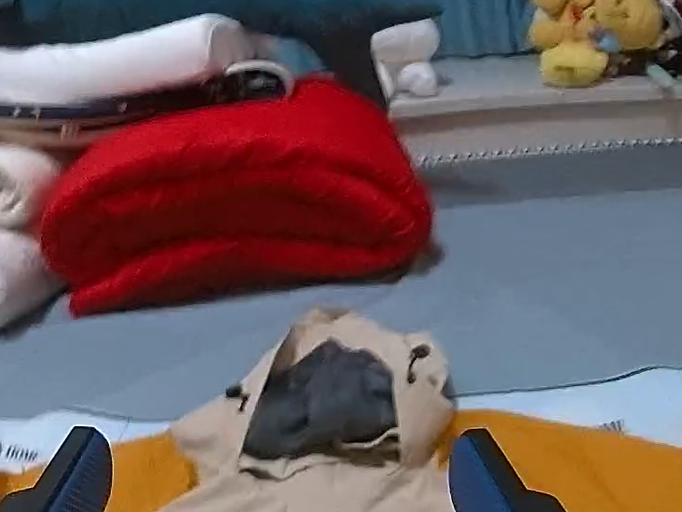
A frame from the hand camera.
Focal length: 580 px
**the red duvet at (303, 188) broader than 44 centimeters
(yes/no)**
No.

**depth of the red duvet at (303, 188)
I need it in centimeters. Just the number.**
71.9

